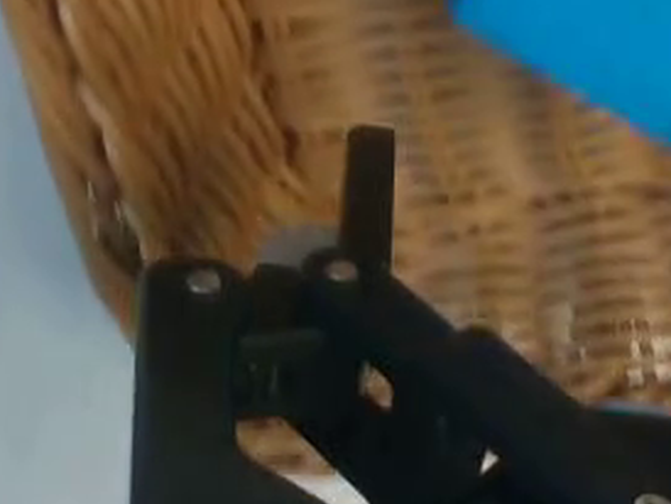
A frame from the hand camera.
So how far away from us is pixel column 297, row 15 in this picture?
approximately 11.9 inches
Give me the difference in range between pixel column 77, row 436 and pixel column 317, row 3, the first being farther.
approximately 3.3 inches
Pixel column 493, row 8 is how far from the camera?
approximately 9.6 inches
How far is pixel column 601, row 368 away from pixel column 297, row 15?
approximately 3.7 inches
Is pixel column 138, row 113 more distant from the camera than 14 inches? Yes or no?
no
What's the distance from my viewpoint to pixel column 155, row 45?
approximately 10.7 inches
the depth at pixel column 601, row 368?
approximately 12.0 inches
